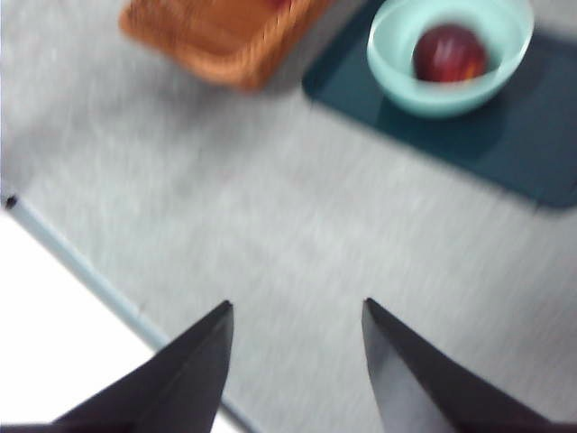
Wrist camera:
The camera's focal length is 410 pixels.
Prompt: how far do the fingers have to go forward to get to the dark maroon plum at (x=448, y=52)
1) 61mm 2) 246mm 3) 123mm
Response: 2)

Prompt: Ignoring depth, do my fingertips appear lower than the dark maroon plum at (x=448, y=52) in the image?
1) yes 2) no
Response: 1)

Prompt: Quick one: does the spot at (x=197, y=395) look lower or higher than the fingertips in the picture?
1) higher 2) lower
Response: 2)

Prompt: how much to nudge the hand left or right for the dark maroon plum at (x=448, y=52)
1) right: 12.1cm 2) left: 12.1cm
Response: 1)

